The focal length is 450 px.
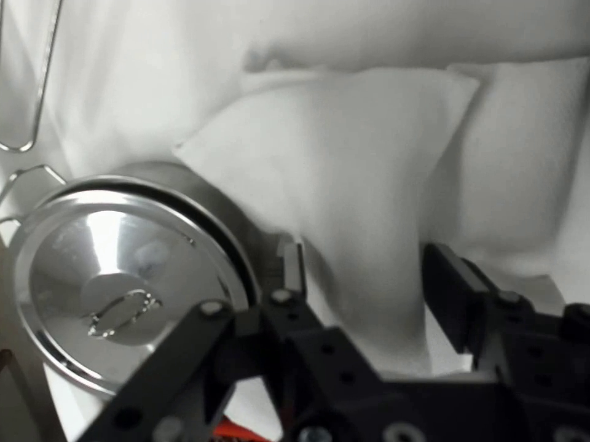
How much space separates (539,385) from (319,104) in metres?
0.102

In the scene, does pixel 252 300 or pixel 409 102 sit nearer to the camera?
pixel 409 102

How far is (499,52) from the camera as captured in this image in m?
0.166

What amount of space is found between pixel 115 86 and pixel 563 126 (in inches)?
6.82

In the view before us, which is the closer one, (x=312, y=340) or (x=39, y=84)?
(x=312, y=340)

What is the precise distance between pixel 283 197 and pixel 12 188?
0.121m

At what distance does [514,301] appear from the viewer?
4.76 inches

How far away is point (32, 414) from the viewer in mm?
1438

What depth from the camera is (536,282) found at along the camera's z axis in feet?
0.618

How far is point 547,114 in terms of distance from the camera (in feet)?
0.527

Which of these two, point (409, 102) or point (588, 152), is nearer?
point (409, 102)

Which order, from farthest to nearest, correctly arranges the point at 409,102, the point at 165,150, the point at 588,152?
the point at 165,150, the point at 588,152, the point at 409,102

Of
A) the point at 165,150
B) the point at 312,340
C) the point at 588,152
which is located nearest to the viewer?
the point at 312,340

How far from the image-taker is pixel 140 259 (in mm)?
174

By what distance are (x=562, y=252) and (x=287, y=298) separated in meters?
0.130

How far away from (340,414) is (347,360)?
0.015 meters

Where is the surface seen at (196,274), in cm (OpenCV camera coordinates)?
(-3.9, 2.1, 17.5)

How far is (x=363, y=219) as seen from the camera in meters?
0.156

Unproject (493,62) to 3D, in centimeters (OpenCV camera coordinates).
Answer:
(7.2, -5.8, 16.8)

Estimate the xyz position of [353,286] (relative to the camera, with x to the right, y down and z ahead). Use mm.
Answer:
(21, 24, 163)

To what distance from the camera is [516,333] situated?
104 mm

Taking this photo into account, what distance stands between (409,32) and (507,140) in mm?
53

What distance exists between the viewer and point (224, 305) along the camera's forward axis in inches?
4.68
